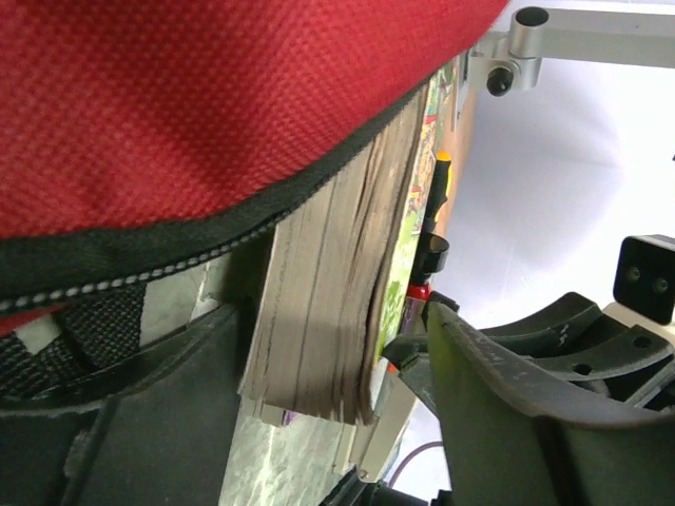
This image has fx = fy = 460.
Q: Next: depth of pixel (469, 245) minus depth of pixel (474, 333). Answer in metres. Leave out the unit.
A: 0.598
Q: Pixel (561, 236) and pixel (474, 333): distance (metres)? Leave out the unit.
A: 0.639
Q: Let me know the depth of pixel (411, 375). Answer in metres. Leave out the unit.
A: 0.190
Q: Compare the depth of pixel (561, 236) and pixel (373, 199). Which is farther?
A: pixel (561, 236)
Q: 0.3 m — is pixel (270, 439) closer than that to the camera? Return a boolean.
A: True
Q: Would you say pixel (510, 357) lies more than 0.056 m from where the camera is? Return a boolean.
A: True
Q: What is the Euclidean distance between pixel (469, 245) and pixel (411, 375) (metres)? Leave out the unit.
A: 0.549
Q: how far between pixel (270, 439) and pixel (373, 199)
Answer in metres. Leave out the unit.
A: 0.130
